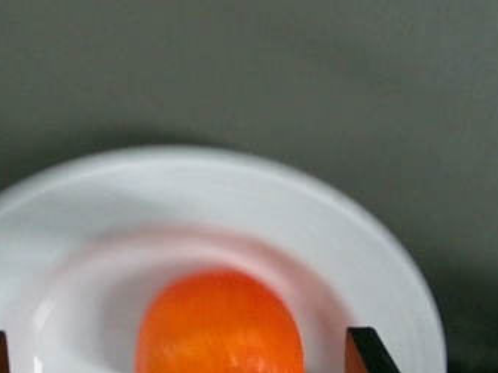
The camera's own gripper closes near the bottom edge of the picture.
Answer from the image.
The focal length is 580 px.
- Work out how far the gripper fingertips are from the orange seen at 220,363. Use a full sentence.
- The gap between the jaw tips and the orange seen at 220,363 is about 40 millimeters.
